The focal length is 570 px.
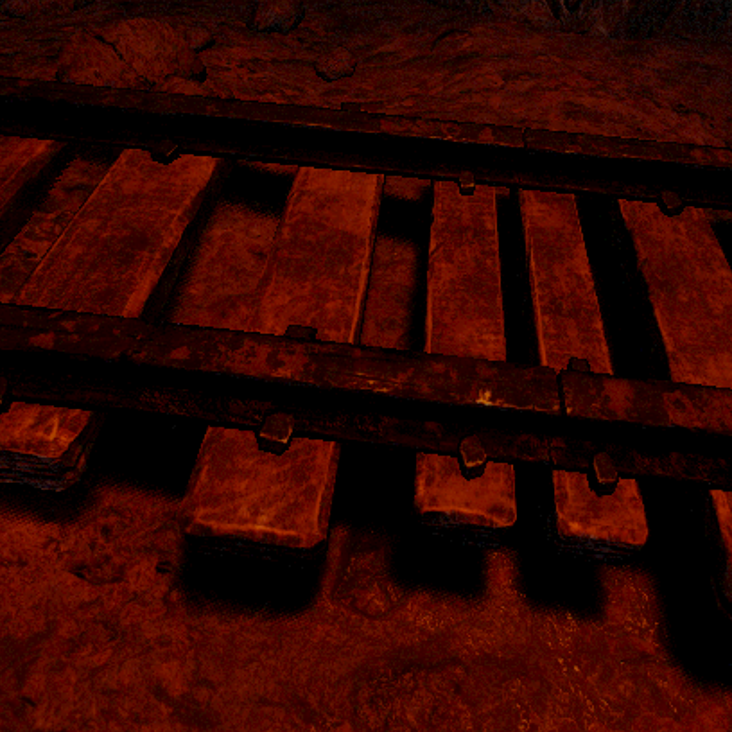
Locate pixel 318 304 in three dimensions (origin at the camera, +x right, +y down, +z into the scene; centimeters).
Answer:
(-9, -12, 107)

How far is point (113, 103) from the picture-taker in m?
1.31

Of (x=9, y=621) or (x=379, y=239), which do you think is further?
(x=379, y=239)

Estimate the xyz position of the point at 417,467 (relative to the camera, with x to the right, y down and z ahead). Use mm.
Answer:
(78, 148, 901)

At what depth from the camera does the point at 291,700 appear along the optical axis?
36.3 inches

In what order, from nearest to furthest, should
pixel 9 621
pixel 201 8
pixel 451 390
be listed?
pixel 451 390 → pixel 9 621 → pixel 201 8

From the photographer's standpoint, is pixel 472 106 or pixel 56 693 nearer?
pixel 56 693

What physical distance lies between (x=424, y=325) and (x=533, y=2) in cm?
203

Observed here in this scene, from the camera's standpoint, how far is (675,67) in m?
2.21

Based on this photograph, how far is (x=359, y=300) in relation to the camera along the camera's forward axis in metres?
1.09

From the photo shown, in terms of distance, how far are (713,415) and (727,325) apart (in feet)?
1.08

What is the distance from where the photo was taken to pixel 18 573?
3.23 ft

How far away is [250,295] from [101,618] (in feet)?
2.34

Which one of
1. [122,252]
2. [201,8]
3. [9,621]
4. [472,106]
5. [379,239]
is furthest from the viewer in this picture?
[201,8]

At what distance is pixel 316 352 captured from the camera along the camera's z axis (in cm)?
89

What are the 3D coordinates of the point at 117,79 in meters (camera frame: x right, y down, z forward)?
(-0.72, -0.83, 1.56)

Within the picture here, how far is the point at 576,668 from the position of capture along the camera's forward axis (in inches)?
38.0

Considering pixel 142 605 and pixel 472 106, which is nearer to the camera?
pixel 142 605

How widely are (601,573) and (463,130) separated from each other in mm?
969

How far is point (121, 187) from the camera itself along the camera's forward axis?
4.13ft

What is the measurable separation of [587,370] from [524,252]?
364mm

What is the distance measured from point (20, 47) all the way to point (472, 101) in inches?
61.4

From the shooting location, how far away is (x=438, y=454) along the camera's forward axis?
90 centimetres
